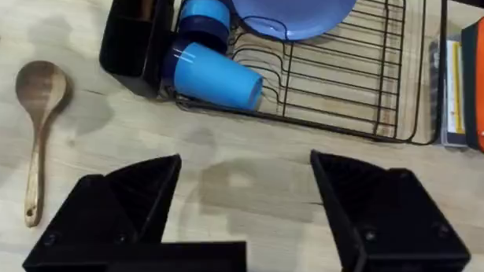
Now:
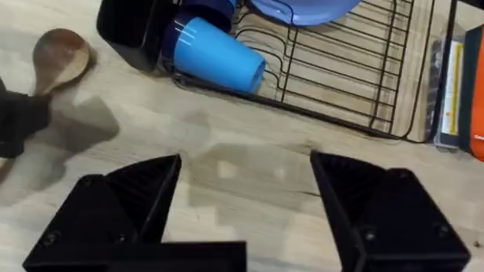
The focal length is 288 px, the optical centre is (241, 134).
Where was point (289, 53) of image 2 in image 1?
[286, 68]
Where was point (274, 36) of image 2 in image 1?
[269, 53]
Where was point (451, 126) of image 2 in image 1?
[457, 124]
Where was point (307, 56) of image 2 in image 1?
[305, 69]
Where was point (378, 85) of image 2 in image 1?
[379, 90]
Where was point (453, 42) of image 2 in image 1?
[449, 41]
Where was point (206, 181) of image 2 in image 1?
[215, 200]
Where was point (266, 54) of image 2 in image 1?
[263, 71]
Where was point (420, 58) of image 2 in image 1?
[418, 60]
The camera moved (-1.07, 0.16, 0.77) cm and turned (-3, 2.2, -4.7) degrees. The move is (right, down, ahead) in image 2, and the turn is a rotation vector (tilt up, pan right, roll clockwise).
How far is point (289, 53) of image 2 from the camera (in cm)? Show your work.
Match in image 1: (286, 68)
Lens distortion: small
With the camera's turn undone = (286, 68) rotated by (3, -2.2, 4.7) degrees = (281, 56)
Parallax in x = 281 - 289 = -8 px, too small to triangulate
Depth ~ 47.1 cm
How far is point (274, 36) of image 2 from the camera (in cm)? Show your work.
Match in image 1: (269, 53)
Lens distortion: small
With the camera's turn undone = (269, 53) rotated by (3, -2.2, 4.7) degrees = (265, 39)
Parallax in x = 265 - 274 = -9 px, too small to triangulate
Depth ~ 47.0 cm
